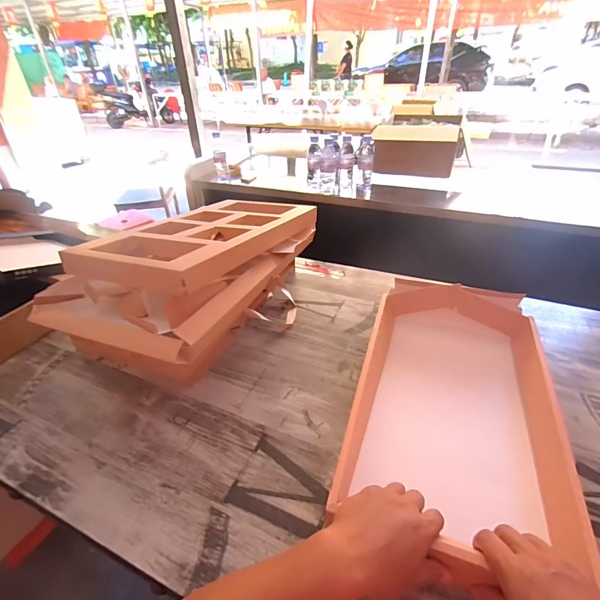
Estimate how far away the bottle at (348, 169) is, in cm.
132.6
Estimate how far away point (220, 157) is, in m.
1.398
